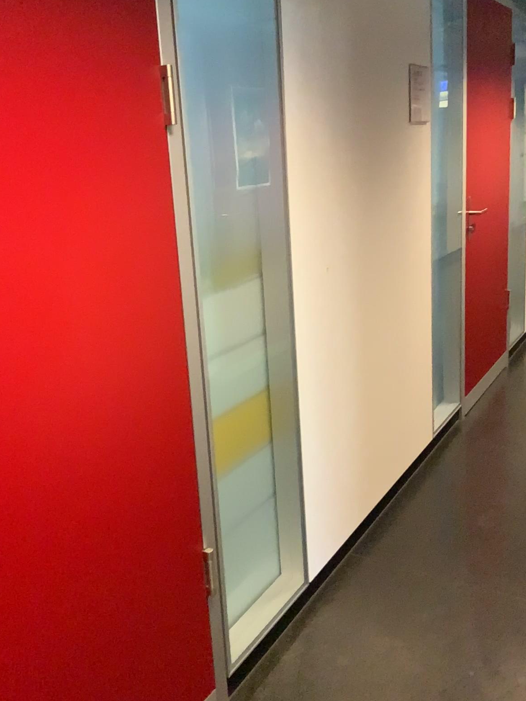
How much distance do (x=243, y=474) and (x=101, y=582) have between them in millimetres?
743

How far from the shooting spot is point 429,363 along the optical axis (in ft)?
10.7

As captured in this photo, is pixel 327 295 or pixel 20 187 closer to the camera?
pixel 20 187

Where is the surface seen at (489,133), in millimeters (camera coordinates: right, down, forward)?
(1210, -1158, 3801)

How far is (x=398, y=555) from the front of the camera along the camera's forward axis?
260 cm

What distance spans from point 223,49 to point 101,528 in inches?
48.3

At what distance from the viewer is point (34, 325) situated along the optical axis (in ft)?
4.13

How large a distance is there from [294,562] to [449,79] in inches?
86.7

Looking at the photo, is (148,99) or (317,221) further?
(317,221)

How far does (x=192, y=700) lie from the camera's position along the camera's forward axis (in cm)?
183

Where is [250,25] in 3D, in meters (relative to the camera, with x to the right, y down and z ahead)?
(-0.03, -0.87, 1.87)

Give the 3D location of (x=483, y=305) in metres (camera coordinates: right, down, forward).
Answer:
(1.23, -0.25, 4.05)

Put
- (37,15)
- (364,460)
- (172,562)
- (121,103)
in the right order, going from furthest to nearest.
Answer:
(364,460)
(172,562)
(121,103)
(37,15)

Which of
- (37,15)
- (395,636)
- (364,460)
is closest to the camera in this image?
(37,15)

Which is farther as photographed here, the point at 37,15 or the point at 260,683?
the point at 260,683

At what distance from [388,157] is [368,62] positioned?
1.24ft

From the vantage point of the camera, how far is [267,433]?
2.22 m

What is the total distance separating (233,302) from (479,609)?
123 cm

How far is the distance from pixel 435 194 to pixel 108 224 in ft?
6.96

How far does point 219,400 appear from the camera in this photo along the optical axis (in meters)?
2.01

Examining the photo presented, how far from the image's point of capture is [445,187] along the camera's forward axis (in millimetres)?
3283

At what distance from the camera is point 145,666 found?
1651mm

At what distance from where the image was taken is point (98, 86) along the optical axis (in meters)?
1.33
